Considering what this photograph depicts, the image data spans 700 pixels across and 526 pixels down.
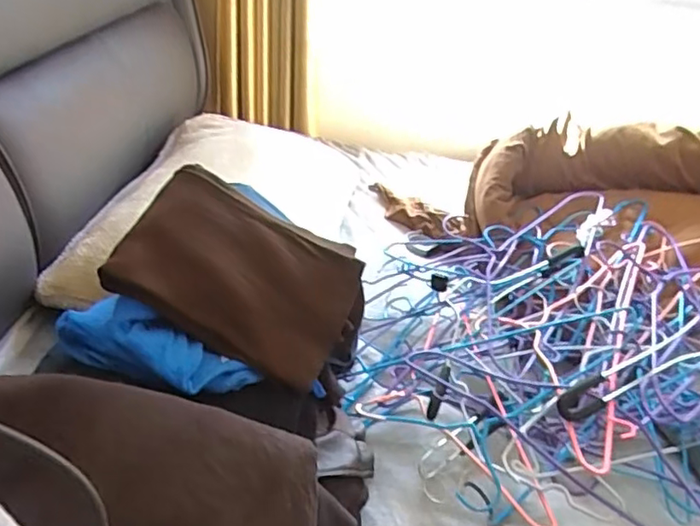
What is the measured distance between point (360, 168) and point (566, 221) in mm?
611

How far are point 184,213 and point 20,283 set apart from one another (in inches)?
14.61

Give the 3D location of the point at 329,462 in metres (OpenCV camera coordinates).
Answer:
(-0.024, 0.225, 0.671)

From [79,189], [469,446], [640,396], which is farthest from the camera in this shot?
[79,189]

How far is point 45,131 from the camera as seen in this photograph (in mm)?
1068

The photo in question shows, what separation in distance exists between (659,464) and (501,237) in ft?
1.391

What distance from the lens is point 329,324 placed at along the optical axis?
2.249 feet

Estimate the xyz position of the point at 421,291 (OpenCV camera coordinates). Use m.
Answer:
(0.123, 0.049, 1.023)

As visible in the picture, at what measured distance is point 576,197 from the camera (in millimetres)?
1016

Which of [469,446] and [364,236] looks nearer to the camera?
[469,446]

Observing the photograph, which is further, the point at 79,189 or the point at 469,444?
the point at 79,189

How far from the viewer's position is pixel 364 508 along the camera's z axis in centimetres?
70.0

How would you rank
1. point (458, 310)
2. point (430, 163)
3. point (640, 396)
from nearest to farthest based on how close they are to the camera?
1. point (640, 396)
2. point (458, 310)
3. point (430, 163)

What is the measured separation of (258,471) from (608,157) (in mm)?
834

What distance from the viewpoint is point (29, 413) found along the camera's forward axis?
1.705ft

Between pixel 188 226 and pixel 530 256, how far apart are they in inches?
22.76

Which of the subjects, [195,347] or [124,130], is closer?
[195,347]

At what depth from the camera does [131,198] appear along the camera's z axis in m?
1.024

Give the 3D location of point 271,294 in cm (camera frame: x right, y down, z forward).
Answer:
(-8.9, 3.5, 67.6)

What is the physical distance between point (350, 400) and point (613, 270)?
44.9 cm

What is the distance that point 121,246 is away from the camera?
0.626 metres

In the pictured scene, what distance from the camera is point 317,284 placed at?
696 millimetres

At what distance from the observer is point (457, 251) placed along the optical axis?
1066 mm
